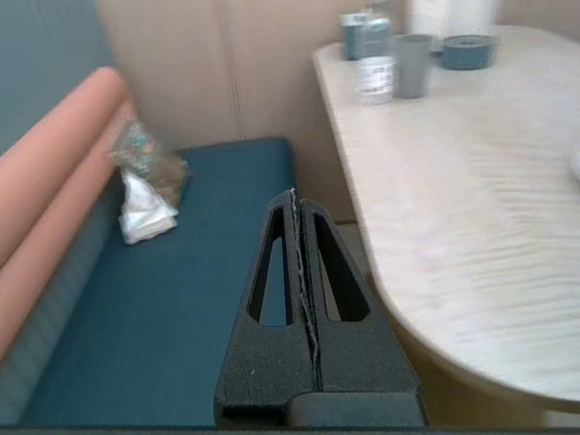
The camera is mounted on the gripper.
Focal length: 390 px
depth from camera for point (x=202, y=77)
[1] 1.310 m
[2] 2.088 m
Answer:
1
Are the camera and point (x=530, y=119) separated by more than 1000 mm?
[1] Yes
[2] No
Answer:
2
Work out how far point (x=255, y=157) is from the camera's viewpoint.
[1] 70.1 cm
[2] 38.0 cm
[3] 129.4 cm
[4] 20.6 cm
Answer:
3
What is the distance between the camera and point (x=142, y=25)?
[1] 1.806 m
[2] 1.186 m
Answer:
2
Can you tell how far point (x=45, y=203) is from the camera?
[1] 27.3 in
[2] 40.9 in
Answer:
1
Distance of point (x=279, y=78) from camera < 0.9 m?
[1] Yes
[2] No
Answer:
2
